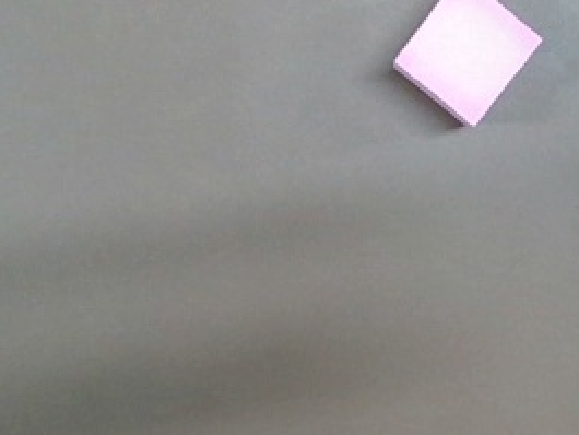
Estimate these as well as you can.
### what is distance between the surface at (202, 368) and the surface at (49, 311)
about 104 mm

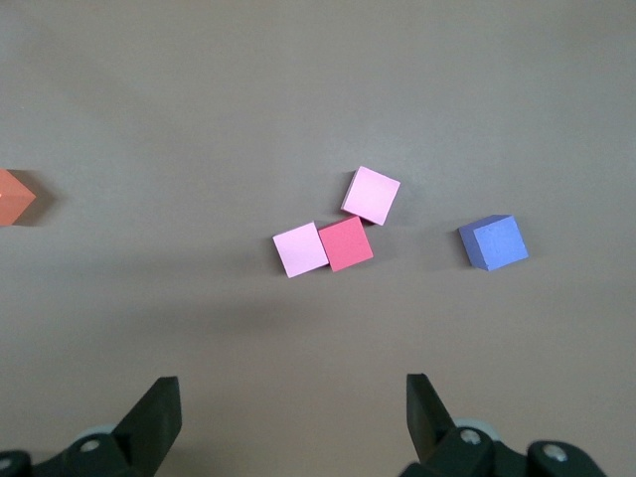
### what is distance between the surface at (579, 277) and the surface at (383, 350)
about 321 mm

